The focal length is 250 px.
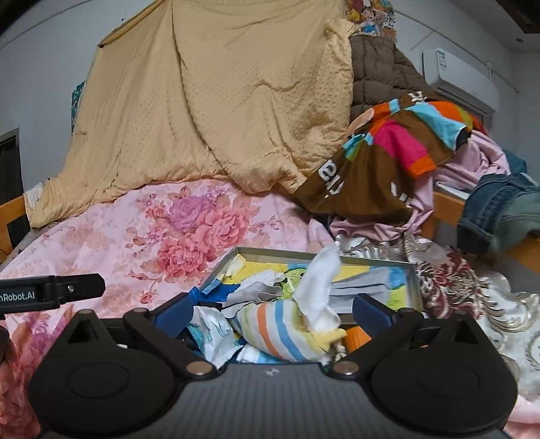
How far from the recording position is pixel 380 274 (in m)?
0.296

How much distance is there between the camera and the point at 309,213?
2.346 ft

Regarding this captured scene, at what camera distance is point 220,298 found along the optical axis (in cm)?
41.9

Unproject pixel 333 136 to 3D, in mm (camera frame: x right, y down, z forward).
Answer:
(179, -291, 695)

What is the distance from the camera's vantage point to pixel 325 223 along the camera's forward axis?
66.0cm

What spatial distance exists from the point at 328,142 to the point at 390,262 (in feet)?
1.427

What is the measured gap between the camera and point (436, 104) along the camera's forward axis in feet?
1.640

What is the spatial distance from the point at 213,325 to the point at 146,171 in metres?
0.598

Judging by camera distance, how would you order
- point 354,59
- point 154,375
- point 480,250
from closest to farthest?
point 154,375, point 480,250, point 354,59

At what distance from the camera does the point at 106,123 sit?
31.25 inches

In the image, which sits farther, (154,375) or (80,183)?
(80,183)

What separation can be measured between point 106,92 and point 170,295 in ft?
3.264

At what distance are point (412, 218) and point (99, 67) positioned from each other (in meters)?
1.389

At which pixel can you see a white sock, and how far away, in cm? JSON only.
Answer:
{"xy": [321, 284], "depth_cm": 29.8}

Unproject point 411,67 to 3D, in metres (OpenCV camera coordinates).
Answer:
(0.570, -0.690, 0.746)

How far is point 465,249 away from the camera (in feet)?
1.088

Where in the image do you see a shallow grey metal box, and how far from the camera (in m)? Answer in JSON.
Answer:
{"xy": [412, 280], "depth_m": 0.364}

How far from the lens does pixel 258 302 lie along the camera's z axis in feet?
1.127

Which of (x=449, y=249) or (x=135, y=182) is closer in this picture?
(x=449, y=249)

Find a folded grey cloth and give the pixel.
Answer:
(365, 287)
